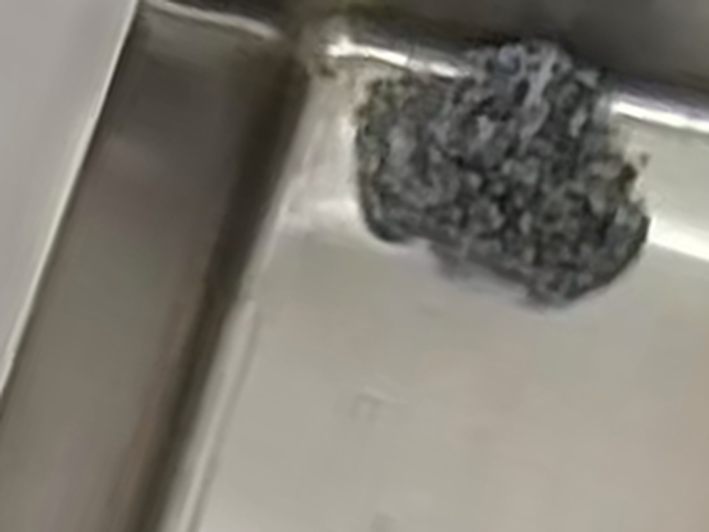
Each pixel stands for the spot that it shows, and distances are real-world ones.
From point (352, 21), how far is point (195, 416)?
0.192 metres

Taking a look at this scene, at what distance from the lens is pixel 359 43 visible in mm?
859

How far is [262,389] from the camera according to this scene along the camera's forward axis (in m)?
0.804

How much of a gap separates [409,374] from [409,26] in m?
0.157

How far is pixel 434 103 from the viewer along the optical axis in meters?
0.830

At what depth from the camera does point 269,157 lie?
0.838 m

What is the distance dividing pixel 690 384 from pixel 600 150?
0.337 feet

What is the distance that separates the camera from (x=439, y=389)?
809 mm

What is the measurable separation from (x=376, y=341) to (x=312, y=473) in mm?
62

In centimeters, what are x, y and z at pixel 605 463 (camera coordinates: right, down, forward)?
(10.1, 8.0, 79.2)

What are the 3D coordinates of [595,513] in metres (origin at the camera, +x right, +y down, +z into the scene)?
(0.097, 0.099, 0.784)

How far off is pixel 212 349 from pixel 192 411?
0.091 ft

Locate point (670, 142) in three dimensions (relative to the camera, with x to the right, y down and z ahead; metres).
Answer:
(0.134, -0.052, 0.835)

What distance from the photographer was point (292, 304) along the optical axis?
0.815 metres

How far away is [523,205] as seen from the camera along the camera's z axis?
804mm

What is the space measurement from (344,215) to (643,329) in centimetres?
13.3

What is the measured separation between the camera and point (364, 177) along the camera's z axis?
0.832 meters

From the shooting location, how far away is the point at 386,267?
82.4 centimetres
